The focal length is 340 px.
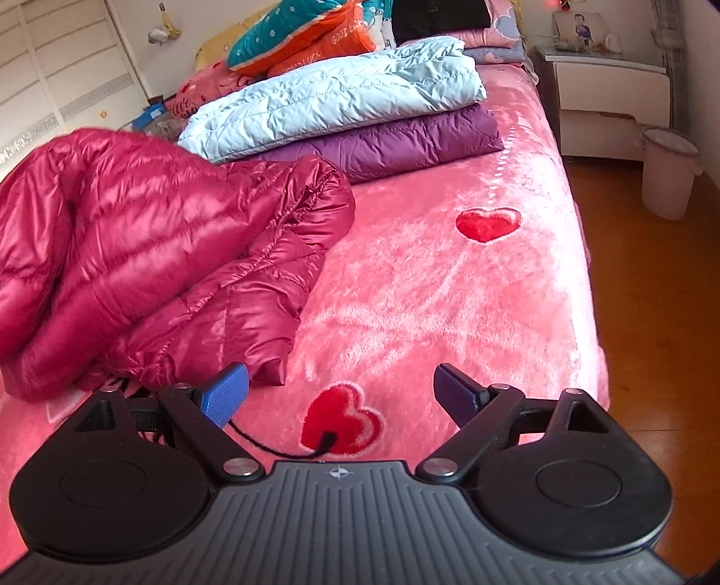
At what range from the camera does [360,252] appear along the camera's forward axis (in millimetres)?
283

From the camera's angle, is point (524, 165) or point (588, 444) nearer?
point (588, 444)

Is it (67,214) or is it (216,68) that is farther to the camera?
(216,68)

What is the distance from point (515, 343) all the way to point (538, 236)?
112mm

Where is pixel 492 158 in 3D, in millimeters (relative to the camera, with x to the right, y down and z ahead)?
(156, -158, 358)

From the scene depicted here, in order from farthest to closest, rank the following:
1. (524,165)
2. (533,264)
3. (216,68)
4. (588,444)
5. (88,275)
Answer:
(216,68) → (524,165) → (533,264) → (88,275) → (588,444)

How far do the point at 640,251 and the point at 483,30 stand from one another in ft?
2.91

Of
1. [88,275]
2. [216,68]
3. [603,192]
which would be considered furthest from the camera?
[216,68]

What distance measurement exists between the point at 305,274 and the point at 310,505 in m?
0.20

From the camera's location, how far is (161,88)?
192.6cm

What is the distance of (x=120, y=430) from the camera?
0.06 metres

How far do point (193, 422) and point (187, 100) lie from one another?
186.6 cm

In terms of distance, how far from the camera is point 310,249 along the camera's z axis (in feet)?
0.88

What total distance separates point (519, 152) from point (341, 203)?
9.43 inches

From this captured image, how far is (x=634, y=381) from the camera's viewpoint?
54.9 cm

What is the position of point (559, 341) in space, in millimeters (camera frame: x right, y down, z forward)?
(121, 29, 180)

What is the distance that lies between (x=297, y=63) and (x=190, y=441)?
1.38m

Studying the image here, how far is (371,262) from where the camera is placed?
270 millimetres

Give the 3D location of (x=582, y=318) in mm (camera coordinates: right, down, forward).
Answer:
(153, 18, 198)

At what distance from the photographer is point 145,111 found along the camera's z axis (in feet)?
6.04

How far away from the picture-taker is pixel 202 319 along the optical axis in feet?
0.65

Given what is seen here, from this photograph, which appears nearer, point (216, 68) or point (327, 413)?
point (327, 413)

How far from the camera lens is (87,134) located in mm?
184
